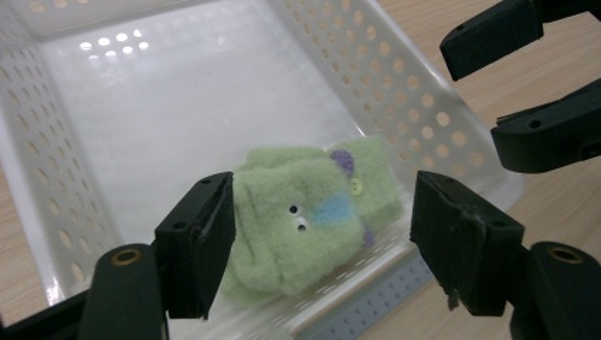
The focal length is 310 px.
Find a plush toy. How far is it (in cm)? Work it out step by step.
Position in the image: (316, 194)
Edge pixels: (300, 148), (314, 282)
Size in pixels = √((314 - 300)² + (282 - 148)²) = 135 px
Physical size ≈ 8.0 cm
Distance = focal length · physical size / size in pixels = 310 · 8.0 / 135 = 18.4 cm
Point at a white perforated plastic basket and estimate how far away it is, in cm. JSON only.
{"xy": [155, 85], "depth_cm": 24.1}
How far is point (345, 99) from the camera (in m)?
0.261
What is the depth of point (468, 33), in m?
0.140
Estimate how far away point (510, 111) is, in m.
0.299
